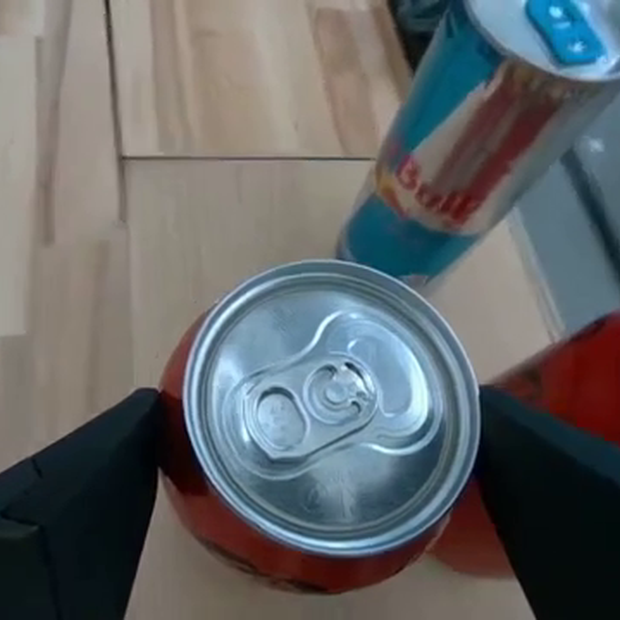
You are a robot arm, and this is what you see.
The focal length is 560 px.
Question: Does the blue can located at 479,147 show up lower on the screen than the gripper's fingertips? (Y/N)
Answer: N.

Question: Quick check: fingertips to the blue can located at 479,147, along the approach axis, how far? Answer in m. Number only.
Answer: 0.071

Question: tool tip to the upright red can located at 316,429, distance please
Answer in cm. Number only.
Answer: 1.5

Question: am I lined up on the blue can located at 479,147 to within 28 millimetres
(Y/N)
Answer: N.

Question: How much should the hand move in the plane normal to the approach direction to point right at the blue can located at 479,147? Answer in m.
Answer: right: 0.050, then up: 0.044

